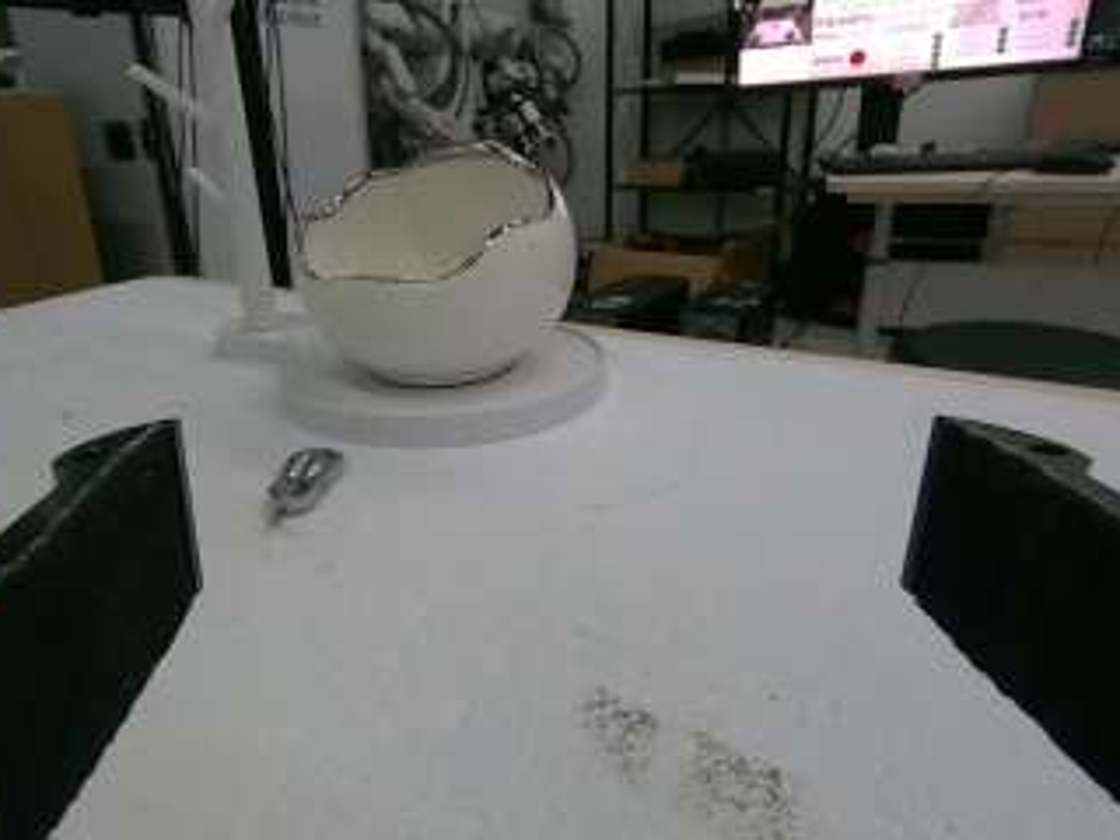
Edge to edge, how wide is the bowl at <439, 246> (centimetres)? The real width of the bowl at <439, 246> is roughly 12.4 centimetres.
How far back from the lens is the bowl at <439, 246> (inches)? Measured from the camera, the bowl at <439, 246> is 16.2 inches away.
